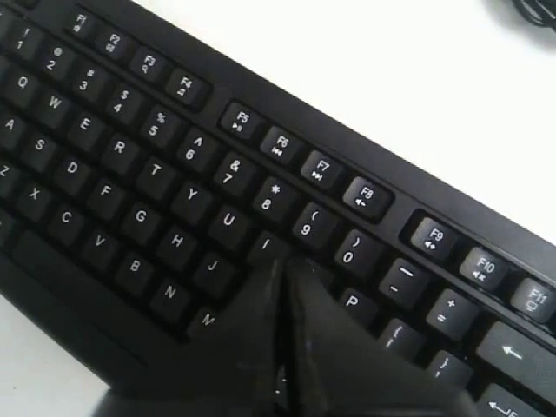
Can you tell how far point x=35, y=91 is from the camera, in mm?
191 mm

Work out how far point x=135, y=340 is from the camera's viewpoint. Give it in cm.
17.8 cm

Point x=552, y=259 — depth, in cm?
14.9 cm

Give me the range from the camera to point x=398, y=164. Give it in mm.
161 mm

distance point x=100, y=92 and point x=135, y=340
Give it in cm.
10.6 cm

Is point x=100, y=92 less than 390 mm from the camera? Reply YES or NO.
YES

